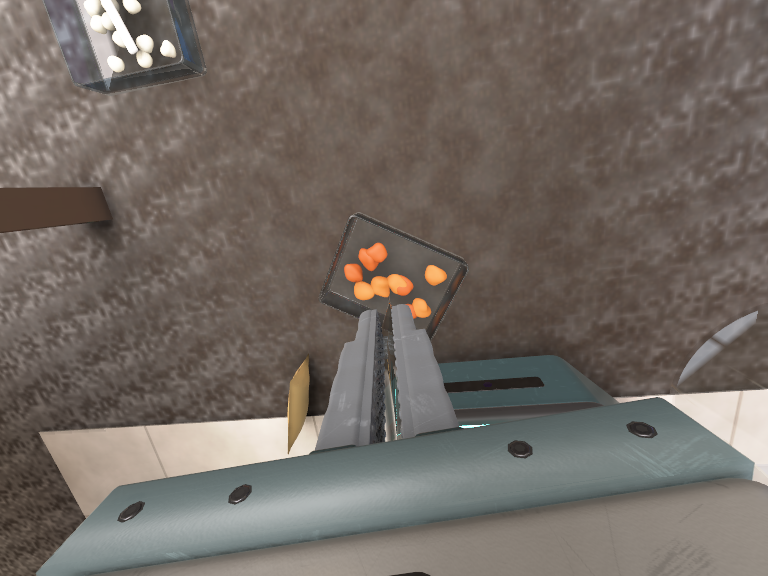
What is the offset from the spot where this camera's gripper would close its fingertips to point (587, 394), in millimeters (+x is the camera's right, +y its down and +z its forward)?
(246, 106, 187)

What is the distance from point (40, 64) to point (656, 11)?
81.5 centimetres

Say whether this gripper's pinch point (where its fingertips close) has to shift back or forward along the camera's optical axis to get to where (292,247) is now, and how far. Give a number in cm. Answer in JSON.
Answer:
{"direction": "forward", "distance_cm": 30.1}

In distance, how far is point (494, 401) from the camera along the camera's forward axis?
15.87 inches

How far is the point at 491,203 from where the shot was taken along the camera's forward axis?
46.1 cm

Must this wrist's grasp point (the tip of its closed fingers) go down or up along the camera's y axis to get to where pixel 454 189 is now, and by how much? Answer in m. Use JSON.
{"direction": "up", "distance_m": 0.164}

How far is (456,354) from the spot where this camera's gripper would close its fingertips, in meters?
0.36

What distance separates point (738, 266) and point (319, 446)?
63.8cm

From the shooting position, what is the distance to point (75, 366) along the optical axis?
2.037 ft

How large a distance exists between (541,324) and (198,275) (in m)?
0.56

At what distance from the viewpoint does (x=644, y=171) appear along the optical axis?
0.43 metres

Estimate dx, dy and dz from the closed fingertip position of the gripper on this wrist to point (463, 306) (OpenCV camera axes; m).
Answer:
(0.124, 0.006, 0.304)

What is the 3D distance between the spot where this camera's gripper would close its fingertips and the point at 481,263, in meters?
0.32

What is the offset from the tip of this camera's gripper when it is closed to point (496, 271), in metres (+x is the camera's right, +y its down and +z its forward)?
(0.168, -0.049, 0.283)

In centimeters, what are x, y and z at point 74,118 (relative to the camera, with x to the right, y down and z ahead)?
(-46.0, -25.2, 48.0)

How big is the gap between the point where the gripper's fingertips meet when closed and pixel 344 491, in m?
0.14

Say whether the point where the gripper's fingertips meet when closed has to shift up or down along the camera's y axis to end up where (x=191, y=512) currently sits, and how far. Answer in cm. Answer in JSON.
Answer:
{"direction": "down", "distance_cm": 2.2}

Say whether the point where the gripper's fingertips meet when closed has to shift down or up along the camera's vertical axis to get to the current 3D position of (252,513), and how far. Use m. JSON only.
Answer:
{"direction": "down", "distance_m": 0.020}

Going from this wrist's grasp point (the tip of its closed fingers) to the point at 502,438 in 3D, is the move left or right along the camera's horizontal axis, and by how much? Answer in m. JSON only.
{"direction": "right", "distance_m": 0.023}

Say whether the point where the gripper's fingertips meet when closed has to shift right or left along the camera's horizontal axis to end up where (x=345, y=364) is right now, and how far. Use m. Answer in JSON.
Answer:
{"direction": "left", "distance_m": 0.019}
